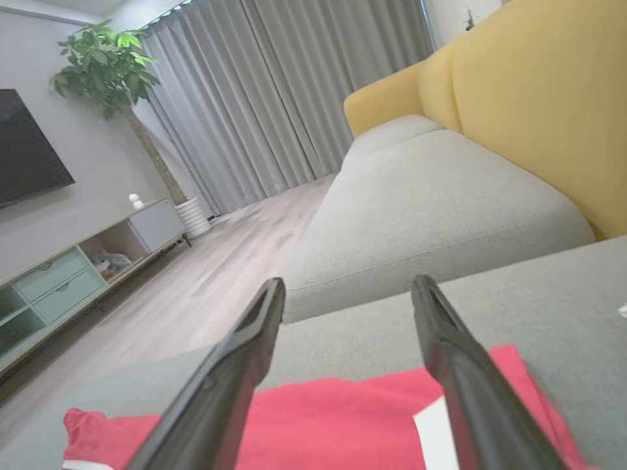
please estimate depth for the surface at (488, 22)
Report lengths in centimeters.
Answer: 88.2 cm.
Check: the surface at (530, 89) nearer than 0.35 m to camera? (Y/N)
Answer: N.
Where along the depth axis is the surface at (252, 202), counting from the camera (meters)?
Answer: 3.992 m, roughly.
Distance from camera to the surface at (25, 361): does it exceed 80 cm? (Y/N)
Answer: Y.
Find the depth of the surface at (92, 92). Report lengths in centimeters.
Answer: Its depth is about 293.4 cm.
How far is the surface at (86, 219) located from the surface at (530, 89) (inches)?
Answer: About 116.3 in apart.
